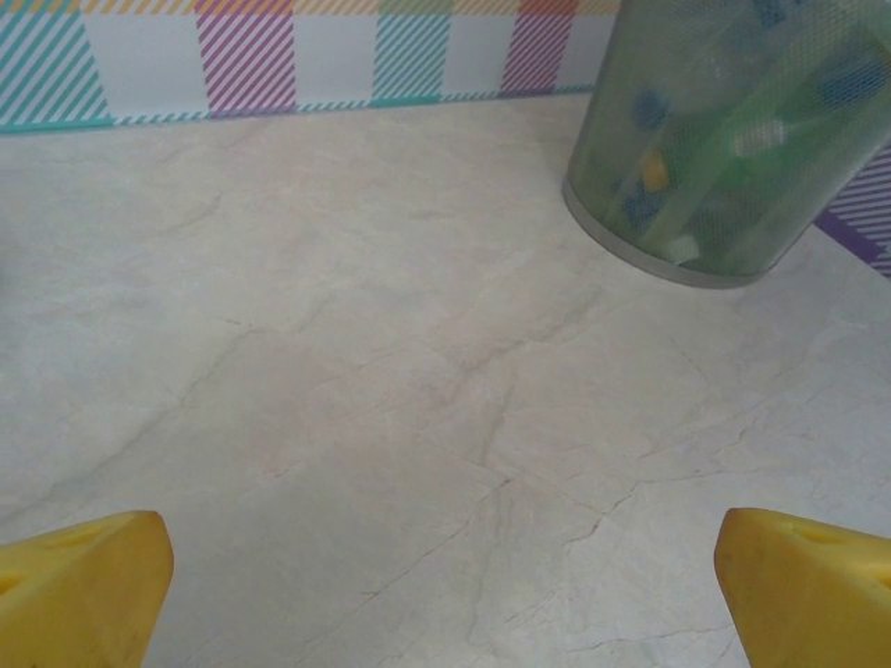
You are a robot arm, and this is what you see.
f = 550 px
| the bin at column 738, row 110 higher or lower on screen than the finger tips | higher |
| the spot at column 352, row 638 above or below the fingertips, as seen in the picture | below |
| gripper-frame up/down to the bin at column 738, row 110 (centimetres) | 4.9 up |
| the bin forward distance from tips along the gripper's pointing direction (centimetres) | 31.8 |
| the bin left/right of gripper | right |
